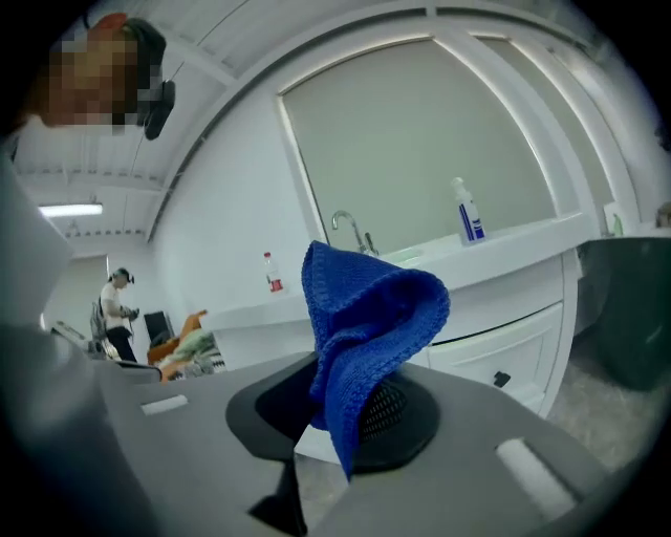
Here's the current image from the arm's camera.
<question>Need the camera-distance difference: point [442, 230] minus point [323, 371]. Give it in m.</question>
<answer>About 0.640 meters</answer>
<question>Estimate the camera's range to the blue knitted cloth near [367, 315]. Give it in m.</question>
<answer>About 0.085 meters</answer>
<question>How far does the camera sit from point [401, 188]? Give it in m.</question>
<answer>About 0.767 meters</answer>
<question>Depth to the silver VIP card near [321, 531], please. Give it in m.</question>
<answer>No silver VIP card visible</answer>
